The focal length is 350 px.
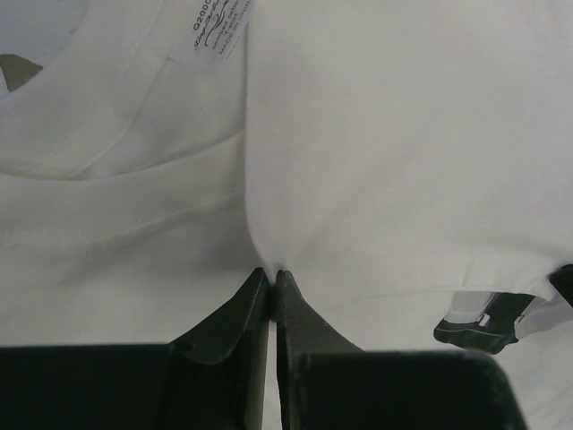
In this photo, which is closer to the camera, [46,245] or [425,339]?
[46,245]

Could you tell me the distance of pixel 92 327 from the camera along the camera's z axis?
0.147 metres

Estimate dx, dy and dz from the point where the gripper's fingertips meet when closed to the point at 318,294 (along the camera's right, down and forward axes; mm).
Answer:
(21, 12, 19)

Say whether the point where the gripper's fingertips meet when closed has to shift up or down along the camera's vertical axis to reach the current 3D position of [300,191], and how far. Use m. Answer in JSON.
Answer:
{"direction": "up", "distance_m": 0.035}

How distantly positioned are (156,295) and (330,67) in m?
0.114

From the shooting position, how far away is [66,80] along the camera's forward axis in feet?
0.337

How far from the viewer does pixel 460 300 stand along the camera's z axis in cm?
19.5

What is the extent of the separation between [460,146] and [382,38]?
60 mm

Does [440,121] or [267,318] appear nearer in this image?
[267,318]

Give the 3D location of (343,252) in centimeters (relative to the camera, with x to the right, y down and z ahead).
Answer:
(2.3, 1.6, 16.0)

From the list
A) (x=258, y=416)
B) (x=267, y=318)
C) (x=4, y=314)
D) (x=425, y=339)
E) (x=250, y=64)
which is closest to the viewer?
(x=258, y=416)

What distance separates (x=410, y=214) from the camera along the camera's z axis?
16.0 cm

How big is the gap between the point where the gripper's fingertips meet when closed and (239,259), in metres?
0.016

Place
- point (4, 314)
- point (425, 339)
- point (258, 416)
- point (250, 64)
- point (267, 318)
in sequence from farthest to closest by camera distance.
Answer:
point (425, 339), point (4, 314), point (250, 64), point (267, 318), point (258, 416)

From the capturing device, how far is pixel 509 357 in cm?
23.9

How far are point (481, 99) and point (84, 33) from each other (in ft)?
0.482

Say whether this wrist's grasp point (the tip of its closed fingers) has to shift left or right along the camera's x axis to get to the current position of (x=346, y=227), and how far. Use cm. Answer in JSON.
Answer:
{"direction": "right", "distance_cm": 3.2}

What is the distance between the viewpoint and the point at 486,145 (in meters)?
0.155

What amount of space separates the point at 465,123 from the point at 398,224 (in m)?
0.052

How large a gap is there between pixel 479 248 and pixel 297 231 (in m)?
0.100

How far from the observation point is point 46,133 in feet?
0.352

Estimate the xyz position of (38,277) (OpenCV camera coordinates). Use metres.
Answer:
(-0.094, 0.022, 0.128)

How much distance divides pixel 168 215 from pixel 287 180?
4.7cm

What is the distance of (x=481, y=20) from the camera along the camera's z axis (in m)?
0.129

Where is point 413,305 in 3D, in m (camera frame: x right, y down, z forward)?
(0.065, 0.047, 0.188)

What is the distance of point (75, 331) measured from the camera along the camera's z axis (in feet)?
0.481
